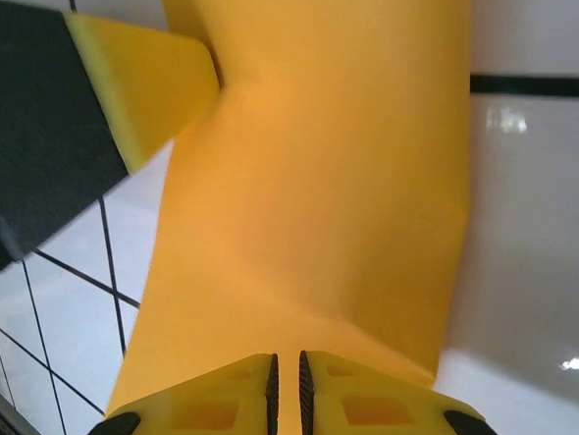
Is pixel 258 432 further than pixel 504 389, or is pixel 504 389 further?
pixel 504 389

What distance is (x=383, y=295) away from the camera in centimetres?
10.2

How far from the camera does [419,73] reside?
0.084 m

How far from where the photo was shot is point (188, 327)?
0.157m

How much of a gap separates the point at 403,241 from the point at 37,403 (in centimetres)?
35.0

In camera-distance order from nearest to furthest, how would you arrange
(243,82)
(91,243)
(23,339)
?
(243,82) → (91,243) → (23,339)

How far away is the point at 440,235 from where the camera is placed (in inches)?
3.58

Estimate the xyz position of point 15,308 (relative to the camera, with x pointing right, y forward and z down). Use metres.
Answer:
(-0.200, 0.273, 0.066)

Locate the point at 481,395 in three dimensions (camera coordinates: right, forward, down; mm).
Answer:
(48, 96, 44)

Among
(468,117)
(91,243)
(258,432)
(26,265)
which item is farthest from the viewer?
(26,265)

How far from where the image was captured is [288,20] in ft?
0.318

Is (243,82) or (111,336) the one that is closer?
(243,82)

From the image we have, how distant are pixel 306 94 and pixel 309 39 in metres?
0.013

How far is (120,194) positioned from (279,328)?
0.087 meters

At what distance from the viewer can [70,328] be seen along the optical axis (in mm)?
226

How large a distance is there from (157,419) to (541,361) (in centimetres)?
8.2

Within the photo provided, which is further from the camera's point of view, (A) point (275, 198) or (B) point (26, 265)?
(B) point (26, 265)

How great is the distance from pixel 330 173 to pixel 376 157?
1.3 centimetres

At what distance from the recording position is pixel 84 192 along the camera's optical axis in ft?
0.290

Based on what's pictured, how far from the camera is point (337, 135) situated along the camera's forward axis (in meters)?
0.098

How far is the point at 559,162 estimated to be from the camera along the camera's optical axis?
75 mm

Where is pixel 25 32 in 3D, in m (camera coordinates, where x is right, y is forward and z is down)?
(-0.051, 0.074, -0.036)

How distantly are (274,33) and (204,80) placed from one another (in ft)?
0.076
